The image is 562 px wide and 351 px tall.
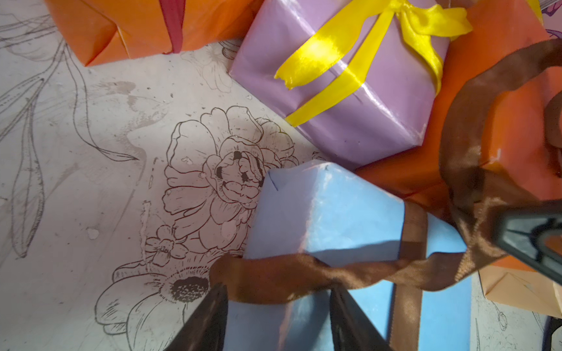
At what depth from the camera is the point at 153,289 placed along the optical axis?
0.137 metres

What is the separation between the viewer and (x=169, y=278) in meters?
0.141

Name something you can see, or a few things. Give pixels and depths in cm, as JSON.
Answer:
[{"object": "brown ribbon bow", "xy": [317, 275], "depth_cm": 9.2}]

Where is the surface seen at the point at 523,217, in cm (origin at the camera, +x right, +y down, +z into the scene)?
(10.5, 1.7, 9.5)

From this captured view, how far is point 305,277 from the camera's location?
9.1 cm

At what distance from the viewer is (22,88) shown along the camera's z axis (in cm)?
12.5

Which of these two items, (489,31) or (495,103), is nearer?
(495,103)

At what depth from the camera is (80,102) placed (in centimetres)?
13.6

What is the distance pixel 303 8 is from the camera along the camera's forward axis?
4.62 inches

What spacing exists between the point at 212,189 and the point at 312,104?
0.307ft

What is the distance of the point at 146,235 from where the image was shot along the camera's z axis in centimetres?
14.0

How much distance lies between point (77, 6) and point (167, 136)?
74 mm

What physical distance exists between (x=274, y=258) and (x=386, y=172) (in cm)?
12.1

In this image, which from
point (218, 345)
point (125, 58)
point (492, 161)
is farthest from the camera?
point (125, 58)

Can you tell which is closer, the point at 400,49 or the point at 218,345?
the point at 218,345

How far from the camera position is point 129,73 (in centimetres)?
14.9

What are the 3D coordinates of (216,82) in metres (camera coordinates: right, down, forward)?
(-0.052, -0.070, 0.174)

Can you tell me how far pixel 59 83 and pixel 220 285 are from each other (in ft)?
0.502
